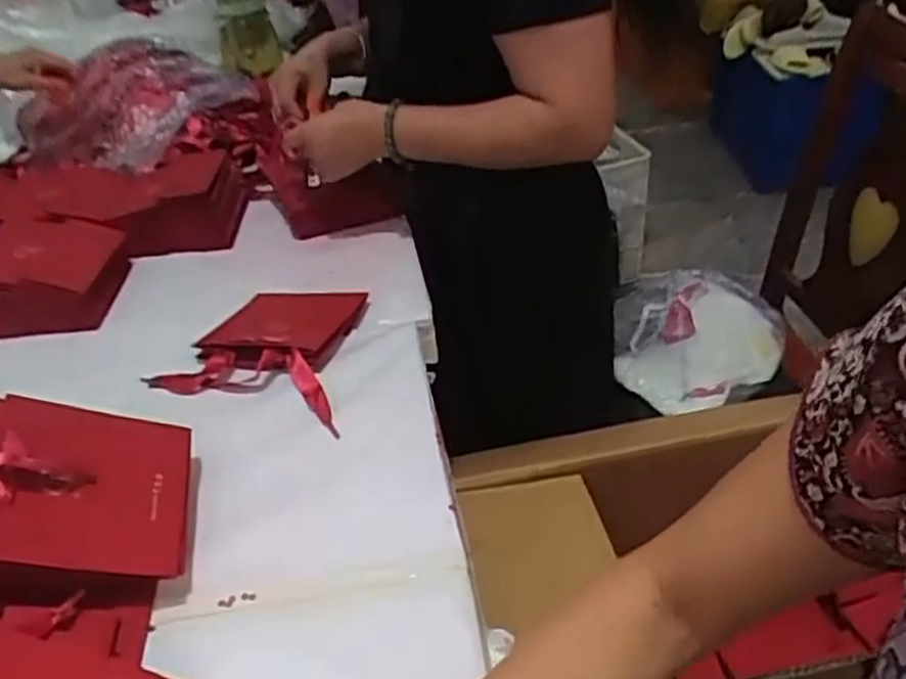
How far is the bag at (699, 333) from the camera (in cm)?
126.7
